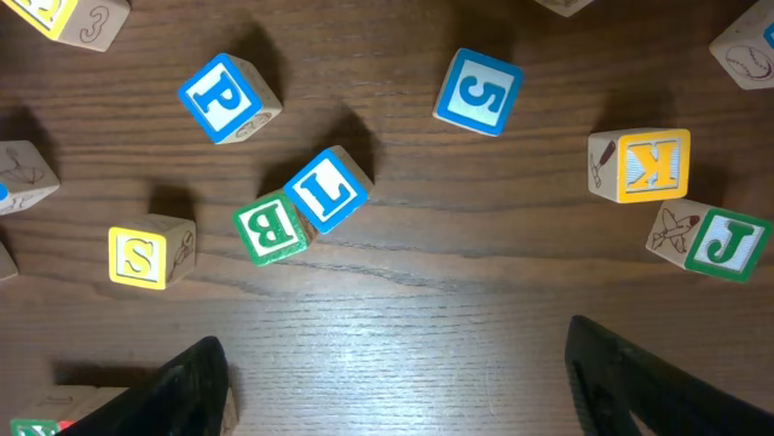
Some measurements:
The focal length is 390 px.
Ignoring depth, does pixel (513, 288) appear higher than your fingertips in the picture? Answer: Yes.
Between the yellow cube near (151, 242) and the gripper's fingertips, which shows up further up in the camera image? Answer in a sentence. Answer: The yellow cube near (151, 242) is further up in the camera image.
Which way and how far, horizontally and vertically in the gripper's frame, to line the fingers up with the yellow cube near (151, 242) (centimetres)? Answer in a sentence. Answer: The gripper should go 11.6 centimetres to the left and 2.2 centimetres down.
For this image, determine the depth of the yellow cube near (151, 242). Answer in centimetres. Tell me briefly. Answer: Estimated at 19.5 centimetres.
